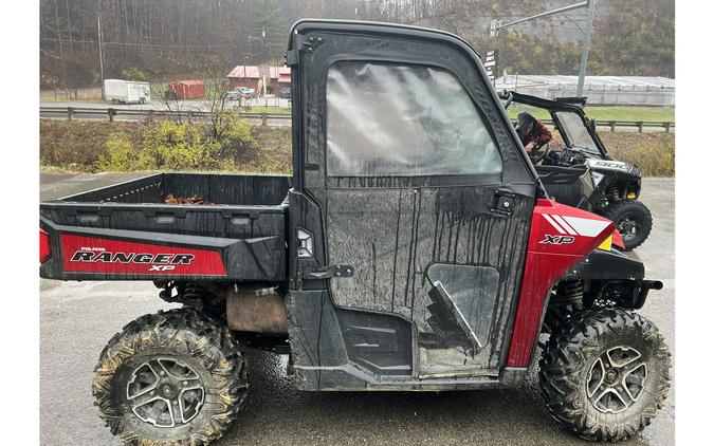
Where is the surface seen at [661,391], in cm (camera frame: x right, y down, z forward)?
(170, 94, 262)

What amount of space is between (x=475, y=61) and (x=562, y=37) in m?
17.7

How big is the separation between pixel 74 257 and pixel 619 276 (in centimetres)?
284

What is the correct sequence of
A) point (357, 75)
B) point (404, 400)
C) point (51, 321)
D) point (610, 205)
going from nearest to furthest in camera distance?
point (357, 75) → point (404, 400) → point (51, 321) → point (610, 205)

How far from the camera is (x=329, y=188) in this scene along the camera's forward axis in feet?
7.41

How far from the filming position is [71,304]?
14.6 ft

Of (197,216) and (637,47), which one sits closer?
(197,216)

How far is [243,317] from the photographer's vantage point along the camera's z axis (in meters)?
2.67

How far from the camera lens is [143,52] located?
13.9m

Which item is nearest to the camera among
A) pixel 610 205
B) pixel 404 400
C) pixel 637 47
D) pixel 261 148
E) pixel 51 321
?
pixel 404 400

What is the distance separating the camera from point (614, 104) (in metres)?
21.2

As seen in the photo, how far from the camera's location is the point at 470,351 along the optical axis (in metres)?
2.46

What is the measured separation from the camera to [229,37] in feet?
43.9

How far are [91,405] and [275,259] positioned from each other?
1.62 m

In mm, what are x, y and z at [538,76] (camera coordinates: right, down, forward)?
(7309, -5885, 18844)

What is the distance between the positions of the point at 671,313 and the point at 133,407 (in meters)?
4.54

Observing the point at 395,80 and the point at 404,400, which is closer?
the point at 395,80

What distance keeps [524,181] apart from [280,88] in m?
7.94

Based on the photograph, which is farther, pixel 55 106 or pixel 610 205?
pixel 55 106

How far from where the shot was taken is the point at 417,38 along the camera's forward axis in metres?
2.23

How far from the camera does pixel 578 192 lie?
23.7ft

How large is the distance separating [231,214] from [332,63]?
87cm

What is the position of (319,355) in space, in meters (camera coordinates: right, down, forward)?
(-0.19, 0.68, 2.42)
